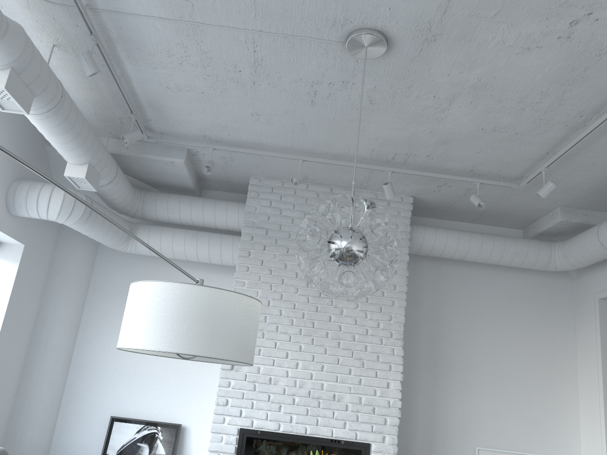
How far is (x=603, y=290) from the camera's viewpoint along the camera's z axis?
17.3ft

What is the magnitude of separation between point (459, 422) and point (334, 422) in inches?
57.6

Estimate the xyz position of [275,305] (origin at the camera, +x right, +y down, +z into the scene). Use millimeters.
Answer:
(-264, 732, 4935)

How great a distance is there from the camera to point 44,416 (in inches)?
194

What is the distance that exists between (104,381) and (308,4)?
13.5ft

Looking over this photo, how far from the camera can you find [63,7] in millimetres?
3151

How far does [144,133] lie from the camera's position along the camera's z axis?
4477 mm

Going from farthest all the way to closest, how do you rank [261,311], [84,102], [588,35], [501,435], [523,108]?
1. [501,435]
2. [261,311]
3. [84,102]
4. [523,108]
5. [588,35]

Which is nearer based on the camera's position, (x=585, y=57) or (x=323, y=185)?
(x=585, y=57)

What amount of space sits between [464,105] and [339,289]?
172cm

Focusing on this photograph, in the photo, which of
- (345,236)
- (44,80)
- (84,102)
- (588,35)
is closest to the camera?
(345,236)

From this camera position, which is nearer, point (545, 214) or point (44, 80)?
point (44, 80)

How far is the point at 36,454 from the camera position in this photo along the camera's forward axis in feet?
15.9

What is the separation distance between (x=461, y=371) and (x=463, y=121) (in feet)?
9.20

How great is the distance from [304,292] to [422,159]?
5.39ft

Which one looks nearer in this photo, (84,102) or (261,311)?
(84,102)

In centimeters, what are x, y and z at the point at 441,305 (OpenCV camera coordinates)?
(148, 84, 563)

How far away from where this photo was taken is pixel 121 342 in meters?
1.57

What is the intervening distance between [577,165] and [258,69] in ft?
8.93

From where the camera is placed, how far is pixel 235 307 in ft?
5.18

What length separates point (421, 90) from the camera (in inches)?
139

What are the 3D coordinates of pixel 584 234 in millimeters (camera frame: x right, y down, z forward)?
(2641, 70, 4935)

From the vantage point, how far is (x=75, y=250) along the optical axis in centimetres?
535
